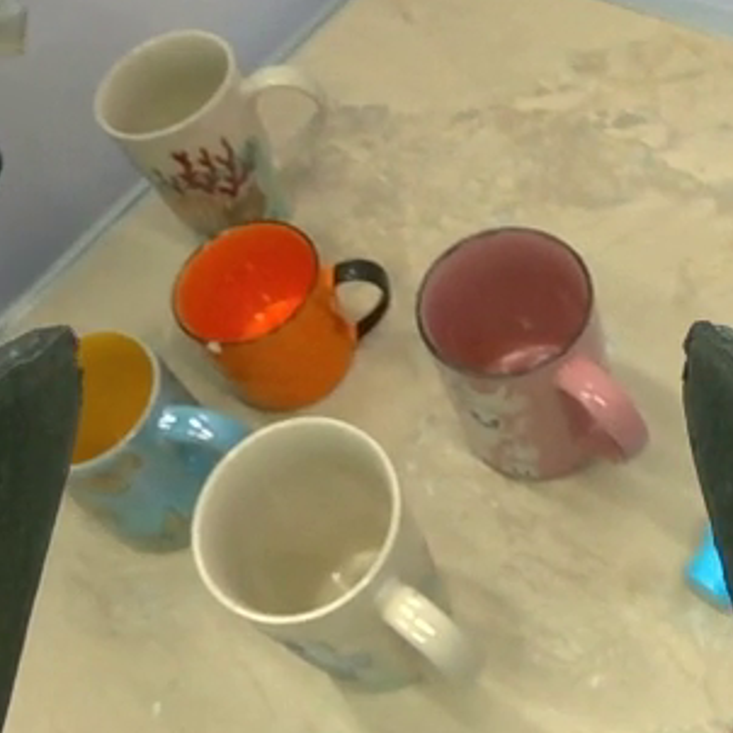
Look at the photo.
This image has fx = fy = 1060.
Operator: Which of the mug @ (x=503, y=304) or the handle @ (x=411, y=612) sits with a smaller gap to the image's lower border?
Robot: The handle.
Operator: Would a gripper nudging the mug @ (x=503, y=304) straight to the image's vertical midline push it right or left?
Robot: Left.
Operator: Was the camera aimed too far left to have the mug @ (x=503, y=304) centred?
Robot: Yes.
